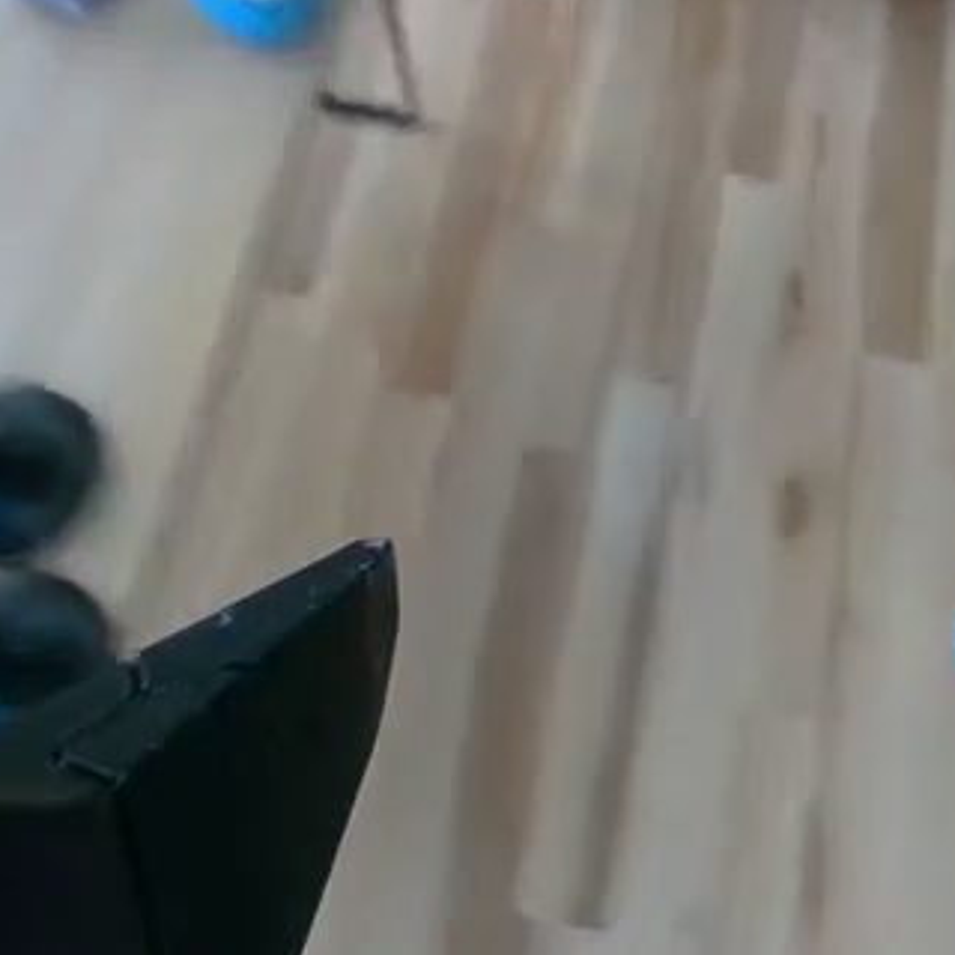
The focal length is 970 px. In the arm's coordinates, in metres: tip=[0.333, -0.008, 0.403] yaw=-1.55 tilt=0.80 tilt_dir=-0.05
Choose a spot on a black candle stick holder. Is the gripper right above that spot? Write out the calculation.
Black candle stick holder: at (4, 473)
Going straight down, the gripper lands at: (585, 833)
Offset right in the image ~ -0.215 m
Offset up in the image ~ 0.105 m
Image right, in the arm's axes = (cos(yaw), sin(yaw)) = (cos(-1.55), sin(-1.55)) = (0.021, -1.000)
Image up, in the arm's axes = (-sin(yaw), cos(yaw)) = (1.000, 0.021)
Move = offset right * image right + offset up * image up = -0.215 * (0.021, -1.000) + 0.105 * (1.000, 0.021) = (0.100, 0.217) m
New position = tip + move = (0.333, -0.008) + (0.100, 0.217) = (0.433, 0.209) m
Length of the move = sqrt(0.100**2 + 0.217**2) = 0.239 m
Lined up (within 0.02 m)? 0.239 >= 0.02, so no
